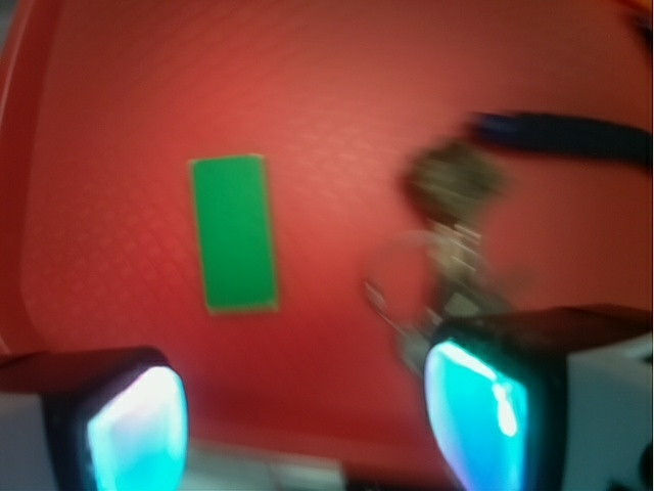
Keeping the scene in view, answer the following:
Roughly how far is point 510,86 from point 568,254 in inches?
3.60

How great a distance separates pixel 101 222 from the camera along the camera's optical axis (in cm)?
16.4

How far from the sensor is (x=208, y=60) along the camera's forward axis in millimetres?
162

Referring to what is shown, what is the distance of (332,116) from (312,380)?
0.427 feet

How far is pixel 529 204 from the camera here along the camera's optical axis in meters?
0.163

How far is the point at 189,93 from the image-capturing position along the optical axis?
0.533ft

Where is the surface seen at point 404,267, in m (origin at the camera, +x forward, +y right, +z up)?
(0.165, 0.046, -0.008)

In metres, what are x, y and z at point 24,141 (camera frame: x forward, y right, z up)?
(0.157, -0.145, 0.055)

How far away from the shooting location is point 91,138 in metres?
0.162

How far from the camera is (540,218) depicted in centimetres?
16.3

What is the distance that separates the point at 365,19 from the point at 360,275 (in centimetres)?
12.9

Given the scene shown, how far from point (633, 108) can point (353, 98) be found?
6.28 inches

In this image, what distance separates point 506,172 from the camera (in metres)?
0.162

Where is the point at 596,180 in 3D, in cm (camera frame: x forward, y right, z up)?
(16.3, 14.9, 3.6)

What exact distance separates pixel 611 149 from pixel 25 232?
0.307m

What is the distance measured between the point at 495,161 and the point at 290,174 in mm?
101

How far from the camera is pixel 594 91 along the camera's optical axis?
6.55 inches

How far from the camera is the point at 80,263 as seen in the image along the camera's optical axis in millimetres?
164
